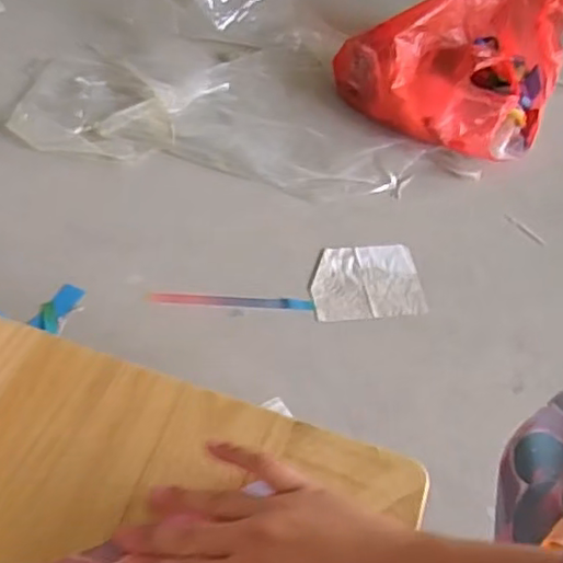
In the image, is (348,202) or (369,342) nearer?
(369,342)

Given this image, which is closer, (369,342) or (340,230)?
(369,342)

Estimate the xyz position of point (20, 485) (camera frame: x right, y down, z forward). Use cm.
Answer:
(-16.7, 13.1, 43.8)

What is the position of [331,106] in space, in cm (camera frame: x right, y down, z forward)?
(11.0, -38.8, 157.8)

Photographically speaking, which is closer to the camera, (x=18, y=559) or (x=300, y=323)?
(x=18, y=559)

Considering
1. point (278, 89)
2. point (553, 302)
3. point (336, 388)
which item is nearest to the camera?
point (336, 388)

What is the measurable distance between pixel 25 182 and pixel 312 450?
40.32 inches

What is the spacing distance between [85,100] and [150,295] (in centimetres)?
53.9

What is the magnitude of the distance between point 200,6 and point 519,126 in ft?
2.511

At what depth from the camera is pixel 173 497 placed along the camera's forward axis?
431mm

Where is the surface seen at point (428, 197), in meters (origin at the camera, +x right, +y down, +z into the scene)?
(0.288, -0.163, 1.387)

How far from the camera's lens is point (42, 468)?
1.466 ft

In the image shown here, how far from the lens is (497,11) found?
160.1cm

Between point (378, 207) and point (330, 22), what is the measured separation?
0.606 meters

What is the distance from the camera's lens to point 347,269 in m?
1.237

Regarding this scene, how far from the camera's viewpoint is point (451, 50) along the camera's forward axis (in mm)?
1565

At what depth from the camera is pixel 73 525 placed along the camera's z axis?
1.397 feet

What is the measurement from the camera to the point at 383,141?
1485 mm

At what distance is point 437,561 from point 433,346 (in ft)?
2.630

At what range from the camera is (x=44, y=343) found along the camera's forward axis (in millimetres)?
517

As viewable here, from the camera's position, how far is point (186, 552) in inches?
15.60

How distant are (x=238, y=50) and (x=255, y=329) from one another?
2.596 feet

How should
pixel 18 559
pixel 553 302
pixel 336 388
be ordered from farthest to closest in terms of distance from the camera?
pixel 553 302 > pixel 336 388 > pixel 18 559
